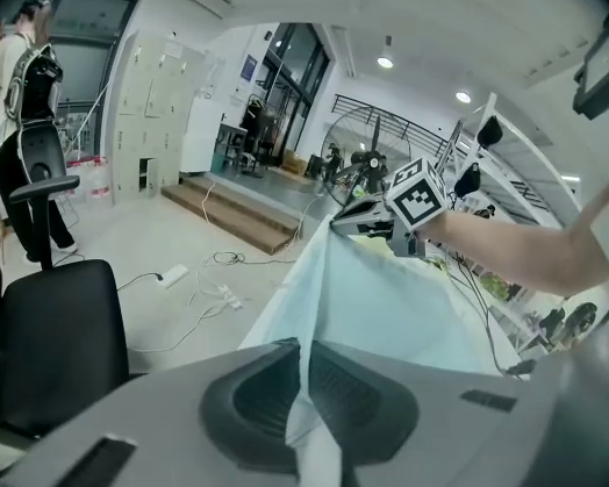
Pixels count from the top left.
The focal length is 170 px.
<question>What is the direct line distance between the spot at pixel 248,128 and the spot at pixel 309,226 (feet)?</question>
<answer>8.7 ft</answer>
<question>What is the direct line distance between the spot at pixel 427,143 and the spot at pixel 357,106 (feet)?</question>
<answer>9.8 ft</answer>
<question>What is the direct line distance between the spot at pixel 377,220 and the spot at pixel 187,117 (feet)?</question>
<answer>8.6 ft</answer>
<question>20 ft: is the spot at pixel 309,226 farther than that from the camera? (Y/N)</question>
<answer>N</answer>
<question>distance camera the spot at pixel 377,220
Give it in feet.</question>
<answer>0.9 ft</answer>
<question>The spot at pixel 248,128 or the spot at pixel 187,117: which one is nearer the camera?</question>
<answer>the spot at pixel 187,117</answer>
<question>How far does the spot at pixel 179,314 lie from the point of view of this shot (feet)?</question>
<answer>2.6 ft</answer>
